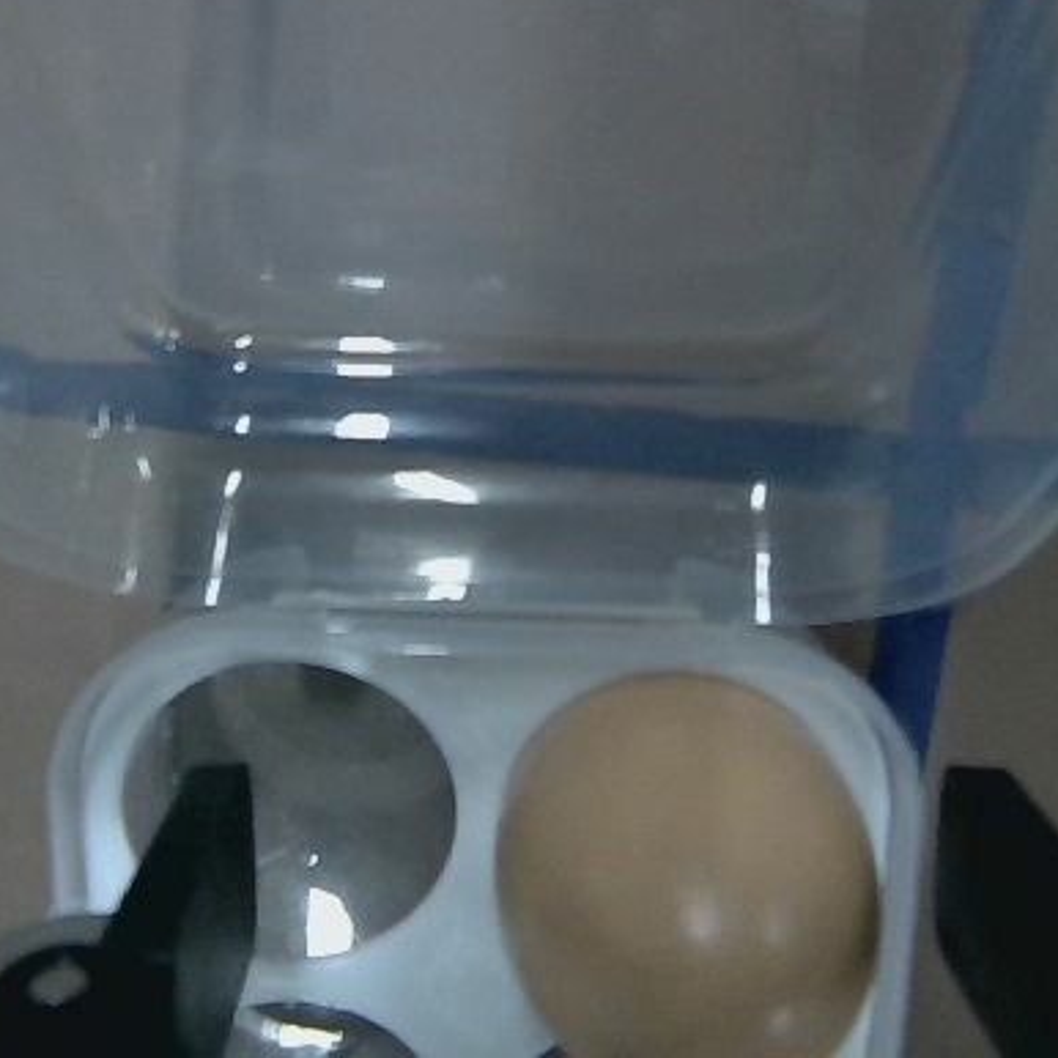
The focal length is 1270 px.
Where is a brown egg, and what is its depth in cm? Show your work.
Location: (686, 881)
Edges: (497, 866), (872, 866)
Apparent span = 872 - 497 = 375 px
Physical span: about 4.0 cm
Depth = focal length * physical span / apparent span = 1270 * 4.0 / 375 = 13.5 cm
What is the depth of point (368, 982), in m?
0.162
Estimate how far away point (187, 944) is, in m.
0.116
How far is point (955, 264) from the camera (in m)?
0.168
